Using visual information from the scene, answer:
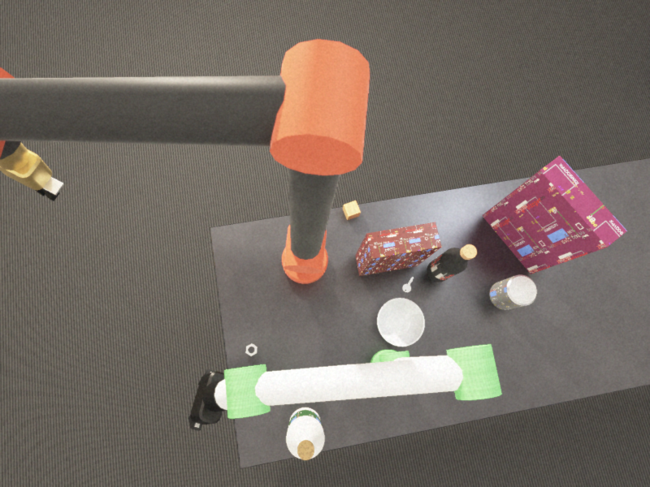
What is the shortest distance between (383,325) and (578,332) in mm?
508

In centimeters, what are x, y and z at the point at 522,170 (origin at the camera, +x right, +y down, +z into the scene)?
(87.6, -32.6, 199.5)

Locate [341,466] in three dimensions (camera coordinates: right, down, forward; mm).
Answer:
(62, 828, 1672)

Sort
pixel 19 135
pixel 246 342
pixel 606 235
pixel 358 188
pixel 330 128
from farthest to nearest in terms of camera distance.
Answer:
pixel 358 188, pixel 246 342, pixel 606 235, pixel 19 135, pixel 330 128

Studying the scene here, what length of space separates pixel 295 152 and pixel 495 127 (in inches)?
72.99

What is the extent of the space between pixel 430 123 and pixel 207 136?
174.0 centimetres

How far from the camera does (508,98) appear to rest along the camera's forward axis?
2.08 m

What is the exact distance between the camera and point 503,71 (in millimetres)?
2111

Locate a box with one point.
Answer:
[396,248]

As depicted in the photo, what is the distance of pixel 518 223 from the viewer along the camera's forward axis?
1.10 meters

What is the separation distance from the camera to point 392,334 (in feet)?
3.70

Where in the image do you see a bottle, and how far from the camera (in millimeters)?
(305,433), 849 millimeters

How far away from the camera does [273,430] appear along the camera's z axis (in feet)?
3.50

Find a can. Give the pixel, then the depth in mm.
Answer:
(513,292), 1061 mm

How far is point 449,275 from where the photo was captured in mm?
1072

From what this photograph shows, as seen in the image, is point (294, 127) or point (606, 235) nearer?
point (294, 127)

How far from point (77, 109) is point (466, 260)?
30.92 inches

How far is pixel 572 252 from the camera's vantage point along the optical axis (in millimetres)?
988

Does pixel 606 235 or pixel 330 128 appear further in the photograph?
pixel 606 235

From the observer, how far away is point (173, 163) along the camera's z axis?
1.93 m
